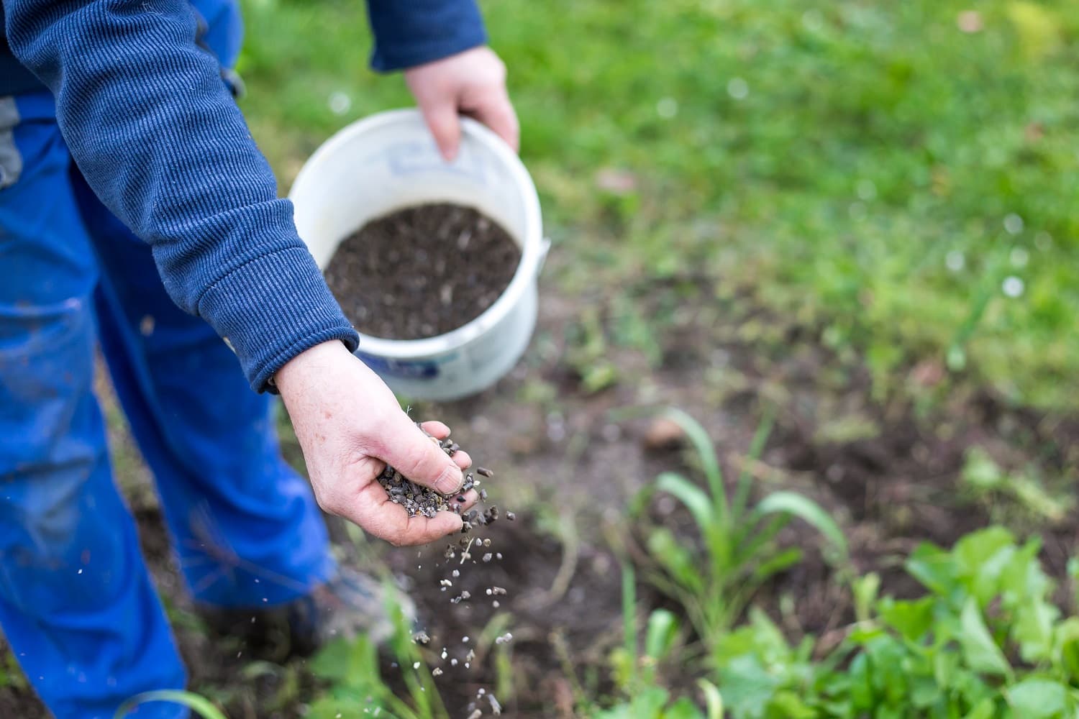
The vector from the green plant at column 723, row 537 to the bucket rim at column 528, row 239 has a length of 0.38 m.
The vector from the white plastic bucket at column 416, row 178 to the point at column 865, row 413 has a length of 0.61 m.
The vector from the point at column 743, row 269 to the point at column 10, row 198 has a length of 0.98 m.
